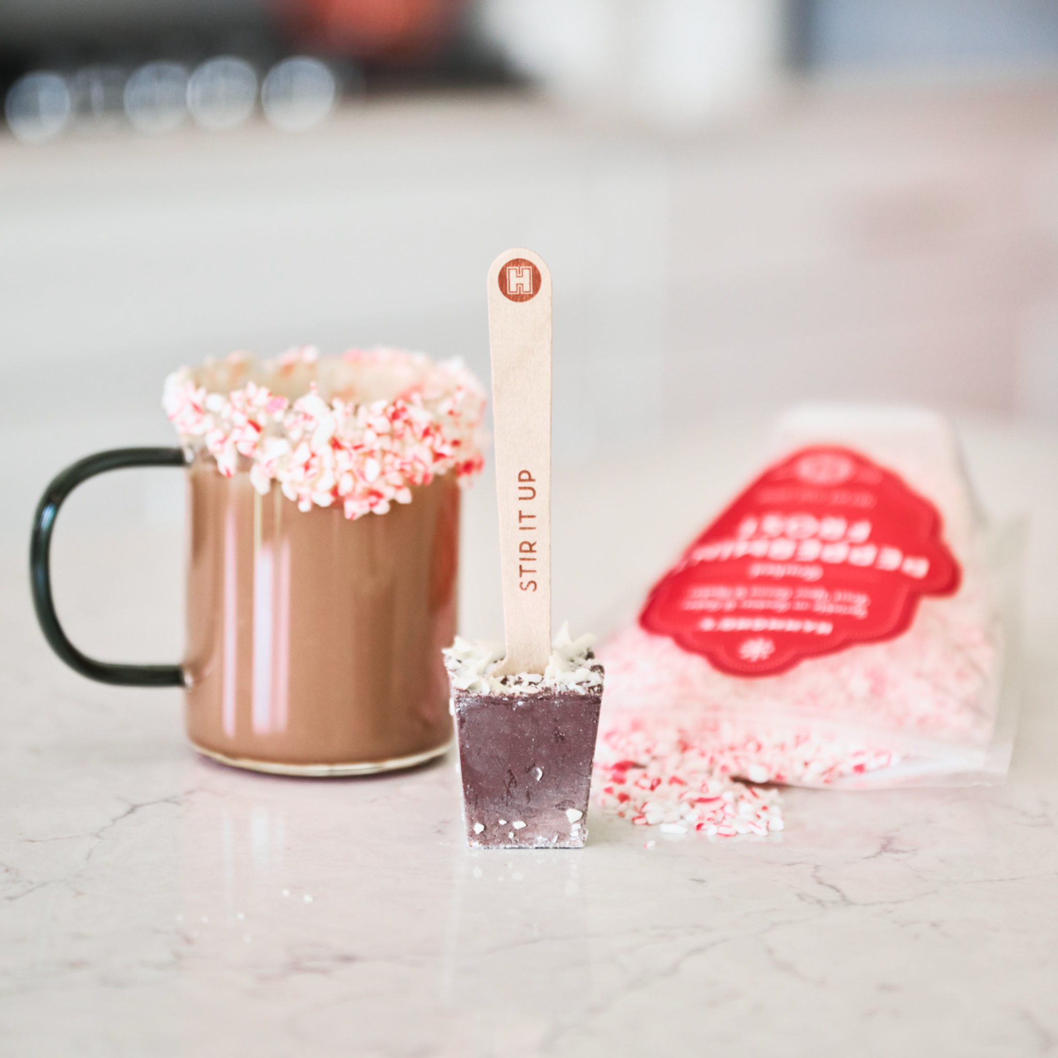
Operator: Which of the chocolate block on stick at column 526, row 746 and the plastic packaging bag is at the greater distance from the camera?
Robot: The plastic packaging bag is further.
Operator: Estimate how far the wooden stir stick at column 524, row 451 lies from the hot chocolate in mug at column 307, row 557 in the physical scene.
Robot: My estimate is 6.6 centimetres.
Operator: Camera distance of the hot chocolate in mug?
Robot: Close to 48.6 centimetres.
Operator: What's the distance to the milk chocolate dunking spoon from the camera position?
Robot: Estimated at 45.3 centimetres.
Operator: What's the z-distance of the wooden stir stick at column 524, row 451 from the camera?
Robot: Close to 44.6 centimetres.
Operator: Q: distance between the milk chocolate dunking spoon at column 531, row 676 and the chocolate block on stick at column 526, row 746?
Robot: Roughly 1.5 centimetres.
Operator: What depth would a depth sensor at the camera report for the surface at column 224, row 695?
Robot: 49.4 centimetres or so.
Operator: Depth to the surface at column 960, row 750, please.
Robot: Around 49.6 centimetres.
